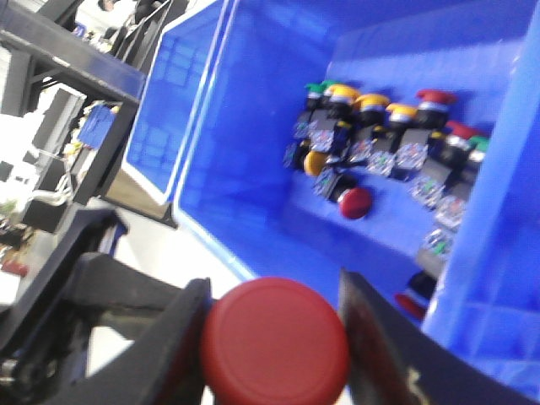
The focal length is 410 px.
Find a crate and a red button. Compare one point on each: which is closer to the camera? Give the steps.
Crate: pixel (254, 210), depth ~ 59.6 cm
Red button: pixel (274, 349), depth ~ 9.8 cm
Depths: 9.8 < 59.6
Closer to the camera: red button
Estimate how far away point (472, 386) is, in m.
0.06
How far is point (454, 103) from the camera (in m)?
0.40
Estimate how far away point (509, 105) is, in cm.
18.7
